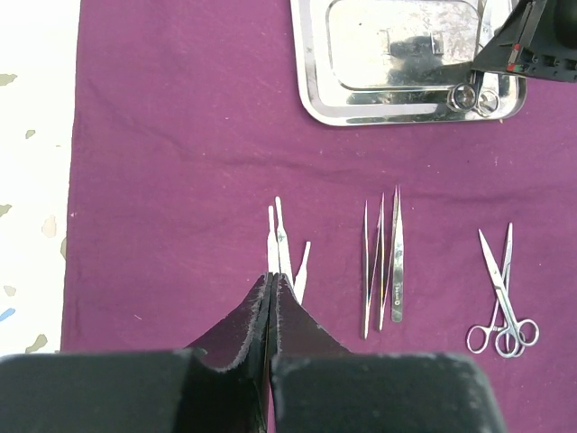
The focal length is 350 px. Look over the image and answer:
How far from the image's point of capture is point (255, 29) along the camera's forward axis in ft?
1.060

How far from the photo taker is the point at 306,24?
0.332 m

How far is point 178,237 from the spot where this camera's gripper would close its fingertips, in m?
0.183

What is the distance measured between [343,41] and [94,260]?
30.2cm

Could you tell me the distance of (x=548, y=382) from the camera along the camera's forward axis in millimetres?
380

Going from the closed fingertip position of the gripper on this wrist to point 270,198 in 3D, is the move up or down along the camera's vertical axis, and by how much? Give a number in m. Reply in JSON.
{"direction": "up", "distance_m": 0.044}

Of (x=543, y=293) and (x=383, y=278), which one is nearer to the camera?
(x=383, y=278)

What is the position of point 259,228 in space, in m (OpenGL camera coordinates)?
(-0.032, -0.008, -0.320)

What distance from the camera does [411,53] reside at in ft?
1.158

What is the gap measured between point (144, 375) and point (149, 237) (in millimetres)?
292

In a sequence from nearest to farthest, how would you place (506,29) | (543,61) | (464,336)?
1. (543,61)
2. (506,29)
3. (464,336)

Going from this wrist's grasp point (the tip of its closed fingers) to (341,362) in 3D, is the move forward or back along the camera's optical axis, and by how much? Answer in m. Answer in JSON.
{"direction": "back", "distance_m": 0.115}

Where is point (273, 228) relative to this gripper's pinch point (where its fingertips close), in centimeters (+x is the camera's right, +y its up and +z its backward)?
(-1.1, 1.6, -17.5)

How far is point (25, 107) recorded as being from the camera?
286mm

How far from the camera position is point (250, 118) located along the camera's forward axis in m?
0.321

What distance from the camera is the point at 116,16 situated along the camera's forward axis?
300mm

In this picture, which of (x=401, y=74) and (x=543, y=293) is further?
(x=543, y=293)

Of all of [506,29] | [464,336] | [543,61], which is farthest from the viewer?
[464,336]

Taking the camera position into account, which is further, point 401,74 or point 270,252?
point 401,74

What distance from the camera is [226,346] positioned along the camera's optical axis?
7.6 centimetres

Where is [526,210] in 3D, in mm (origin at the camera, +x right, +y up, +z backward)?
(251, 10, -377)

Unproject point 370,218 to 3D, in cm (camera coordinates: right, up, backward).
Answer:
(7.3, 0.1, -34.1)

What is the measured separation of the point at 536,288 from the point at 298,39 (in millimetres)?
361

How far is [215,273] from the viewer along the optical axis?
0.312 meters

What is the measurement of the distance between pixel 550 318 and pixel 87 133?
498 mm

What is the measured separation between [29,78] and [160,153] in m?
0.119
